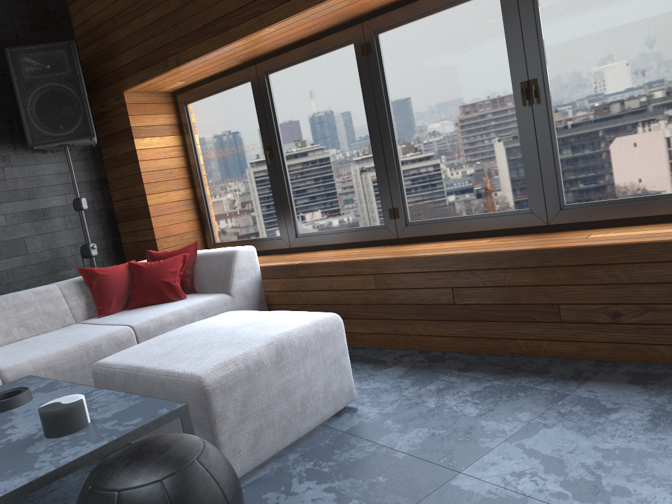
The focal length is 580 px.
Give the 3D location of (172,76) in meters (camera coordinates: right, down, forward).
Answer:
(-1.19, -1.27, 4.24)

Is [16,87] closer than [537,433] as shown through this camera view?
No

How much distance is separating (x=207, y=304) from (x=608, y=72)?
2.50 meters

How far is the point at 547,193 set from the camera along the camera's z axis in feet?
10.1

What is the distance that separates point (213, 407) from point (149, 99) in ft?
10.9

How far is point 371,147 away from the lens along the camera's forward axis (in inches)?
146

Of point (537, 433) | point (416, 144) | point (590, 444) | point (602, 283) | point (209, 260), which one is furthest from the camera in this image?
point (209, 260)

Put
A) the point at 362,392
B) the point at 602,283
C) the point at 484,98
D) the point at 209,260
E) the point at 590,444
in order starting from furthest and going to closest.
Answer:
1. the point at 209,260
2. the point at 484,98
3. the point at 362,392
4. the point at 602,283
5. the point at 590,444

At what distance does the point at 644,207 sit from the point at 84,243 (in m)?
3.97

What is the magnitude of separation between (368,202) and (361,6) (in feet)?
3.91

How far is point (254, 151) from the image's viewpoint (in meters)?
4.38

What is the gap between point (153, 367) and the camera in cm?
219

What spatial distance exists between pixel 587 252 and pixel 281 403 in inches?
58.0

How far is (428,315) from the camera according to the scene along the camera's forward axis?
3.14 m

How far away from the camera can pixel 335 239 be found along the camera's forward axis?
4.04 m

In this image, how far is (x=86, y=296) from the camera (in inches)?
145

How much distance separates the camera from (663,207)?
2742 mm

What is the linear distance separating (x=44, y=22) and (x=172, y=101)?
3.63 feet

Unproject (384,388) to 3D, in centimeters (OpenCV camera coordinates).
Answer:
(23, 65, 276)

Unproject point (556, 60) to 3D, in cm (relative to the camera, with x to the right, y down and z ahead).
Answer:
(110, -96, 292)

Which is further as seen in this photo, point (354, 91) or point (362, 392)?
point (354, 91)

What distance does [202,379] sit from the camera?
1999 mm

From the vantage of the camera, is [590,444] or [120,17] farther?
[120,17]
